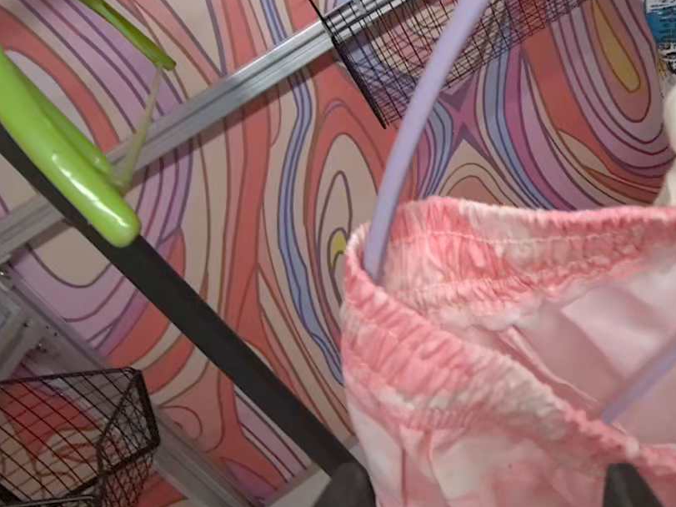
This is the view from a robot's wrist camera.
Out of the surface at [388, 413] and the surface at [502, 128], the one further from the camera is the surface at [502, 128].
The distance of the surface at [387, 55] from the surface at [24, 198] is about 0.408 meters.
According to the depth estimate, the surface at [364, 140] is 0.689 meters from the camera.
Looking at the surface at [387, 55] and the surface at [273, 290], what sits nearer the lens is the surface at [387, 55].
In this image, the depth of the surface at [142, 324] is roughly 0.761 meters.
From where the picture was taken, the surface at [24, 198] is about 0.690 meters away.
